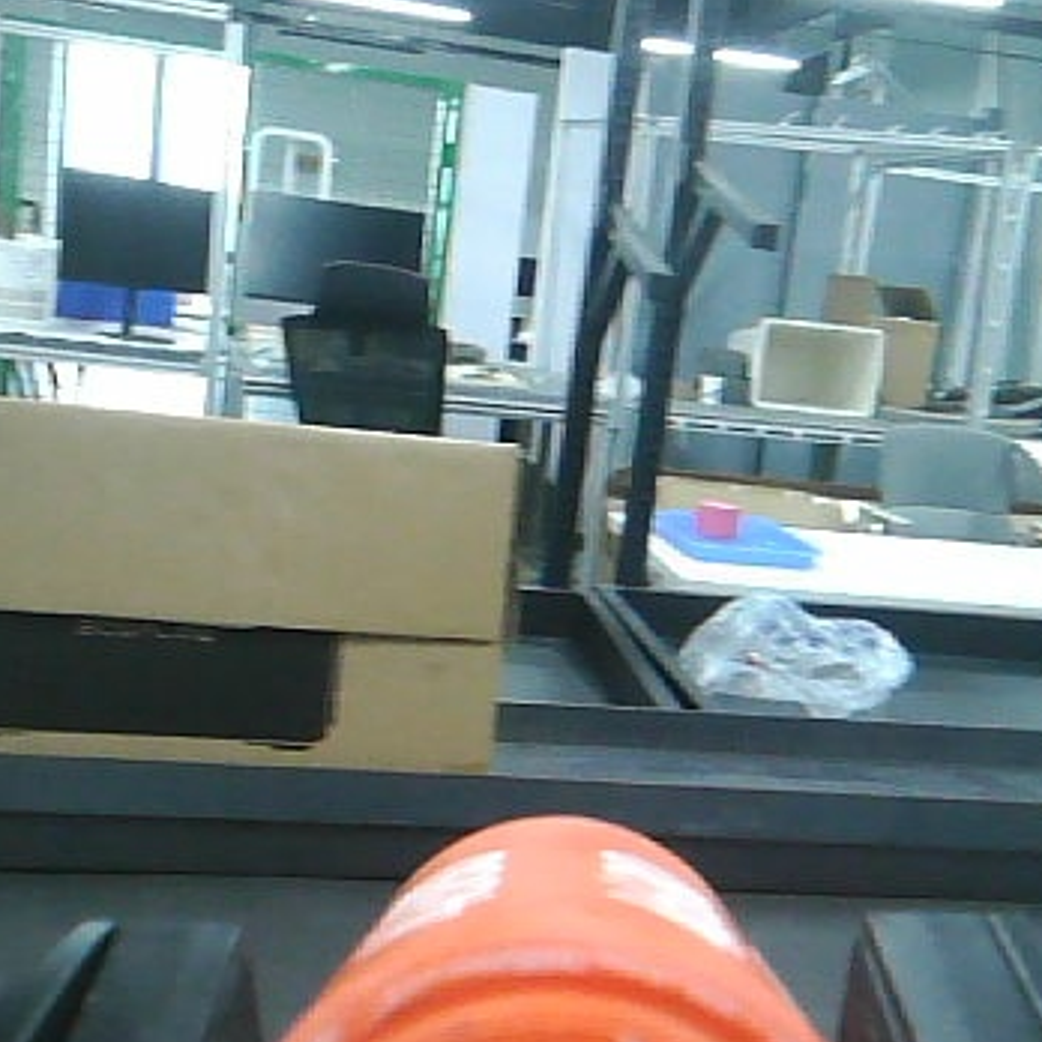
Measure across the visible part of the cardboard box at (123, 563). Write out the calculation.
True size ≈ 21.6 cm
Endpoints: (110, 755), (134, 414)
Size in pixels = √((134 - 110)² + (755 - 414)²) = 342 px
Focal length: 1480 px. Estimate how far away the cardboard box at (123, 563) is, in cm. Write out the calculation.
Distance = focal length × true size / size in pixels = 1480 × 21.6 / 342 = 93.5 cm
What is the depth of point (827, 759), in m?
1.287
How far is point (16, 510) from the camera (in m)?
0.906
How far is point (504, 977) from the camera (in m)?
0.089
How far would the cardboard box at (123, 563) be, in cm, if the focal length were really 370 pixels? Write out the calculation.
Distance = focal length × true size / size in pixels = 370 × 21.6 / 342 = 23.4 cm
